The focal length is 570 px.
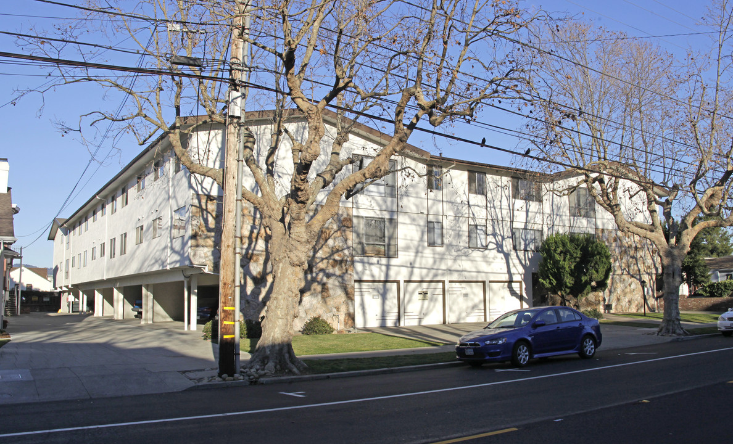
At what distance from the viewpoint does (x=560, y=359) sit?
16.2 metres

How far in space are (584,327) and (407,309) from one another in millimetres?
13004

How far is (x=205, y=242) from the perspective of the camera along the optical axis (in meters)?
22.3

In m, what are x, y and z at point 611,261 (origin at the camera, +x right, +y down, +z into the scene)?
(15.29, 2.48, 35.28)

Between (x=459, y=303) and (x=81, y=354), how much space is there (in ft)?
62.3

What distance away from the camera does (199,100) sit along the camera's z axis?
50.0 ft

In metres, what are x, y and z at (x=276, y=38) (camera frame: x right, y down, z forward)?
(-2.13, -4.33, 13.34)

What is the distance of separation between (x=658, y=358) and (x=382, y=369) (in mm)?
7693

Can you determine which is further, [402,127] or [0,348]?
[0,348]

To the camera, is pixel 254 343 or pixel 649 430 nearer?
pixel 649 430

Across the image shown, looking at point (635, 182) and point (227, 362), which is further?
point (635, 182)

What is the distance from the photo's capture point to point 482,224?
3122cm

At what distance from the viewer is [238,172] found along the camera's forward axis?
43.6 feet

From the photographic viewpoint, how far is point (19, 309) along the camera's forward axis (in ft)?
144

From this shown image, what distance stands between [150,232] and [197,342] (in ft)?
26.2

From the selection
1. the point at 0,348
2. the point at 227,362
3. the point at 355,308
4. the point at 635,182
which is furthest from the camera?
the point at 355,308

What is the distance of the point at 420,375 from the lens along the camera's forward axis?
13.7m

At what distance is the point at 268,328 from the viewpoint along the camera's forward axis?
13.9m

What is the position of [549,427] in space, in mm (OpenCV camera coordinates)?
(2398, 2697, 7418)

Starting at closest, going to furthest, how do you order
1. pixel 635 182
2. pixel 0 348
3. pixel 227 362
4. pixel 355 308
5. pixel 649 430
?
pixel 649 430 → pixel 227 362 → pixel 0 348 → pixel 635 182 → pixel 355 308

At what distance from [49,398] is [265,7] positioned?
9.26m

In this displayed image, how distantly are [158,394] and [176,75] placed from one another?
267 inches

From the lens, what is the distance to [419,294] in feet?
94.2
